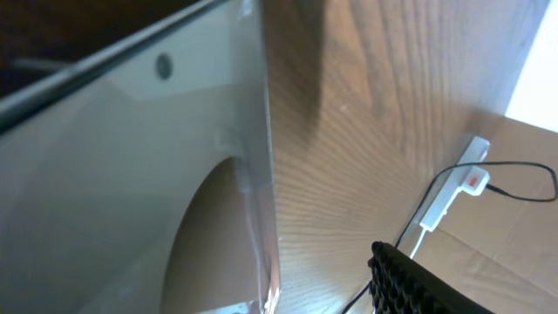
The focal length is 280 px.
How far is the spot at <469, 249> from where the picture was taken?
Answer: roughly 34.5 in
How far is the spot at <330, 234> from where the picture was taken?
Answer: roughly 8.1 in
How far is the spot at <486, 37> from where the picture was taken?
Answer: roughly 10.4 in
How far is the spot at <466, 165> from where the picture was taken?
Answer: roughly 21.3 in
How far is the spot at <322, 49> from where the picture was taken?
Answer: roughly 4.0 in
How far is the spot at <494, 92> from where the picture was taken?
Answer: roughly 19.0 in
